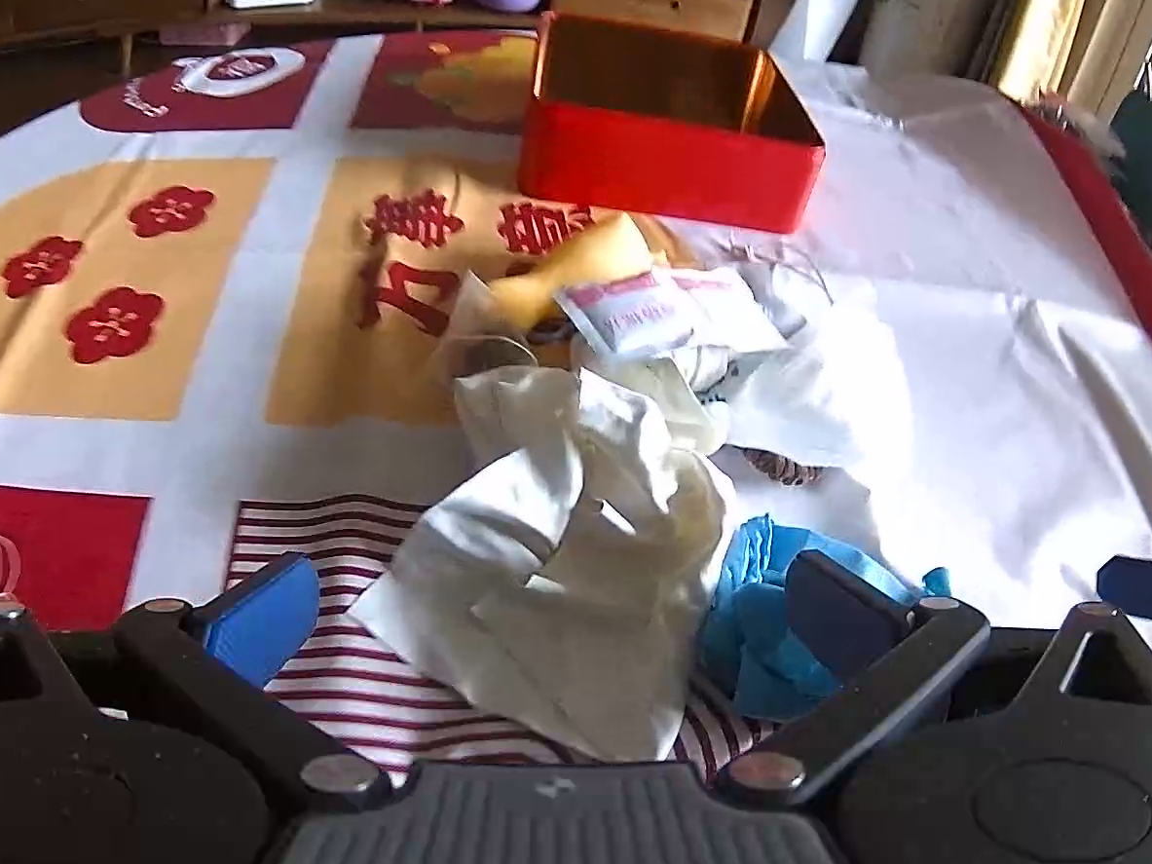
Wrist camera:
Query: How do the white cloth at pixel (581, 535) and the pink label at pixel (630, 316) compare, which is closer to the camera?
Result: I'd say the white cloth.
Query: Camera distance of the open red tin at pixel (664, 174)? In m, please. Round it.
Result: The depth is 0.41 meters.
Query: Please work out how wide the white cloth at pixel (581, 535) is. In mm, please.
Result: Somewhere near 89 millimeters.
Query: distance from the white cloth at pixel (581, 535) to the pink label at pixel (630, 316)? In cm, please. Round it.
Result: Roughly 9 centimeters.
